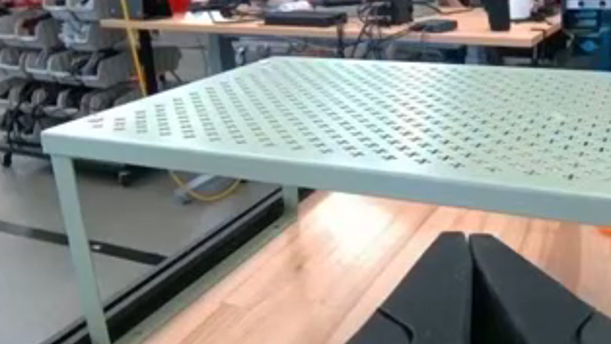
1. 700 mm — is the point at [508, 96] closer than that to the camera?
yep
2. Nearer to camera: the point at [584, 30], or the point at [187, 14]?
the point at [584, 30]
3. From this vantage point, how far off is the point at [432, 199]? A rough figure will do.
roughly 261 mm
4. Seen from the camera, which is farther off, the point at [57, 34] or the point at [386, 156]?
the point at [57, 34]
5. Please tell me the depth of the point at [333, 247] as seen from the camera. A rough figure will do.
roughly 547 mm
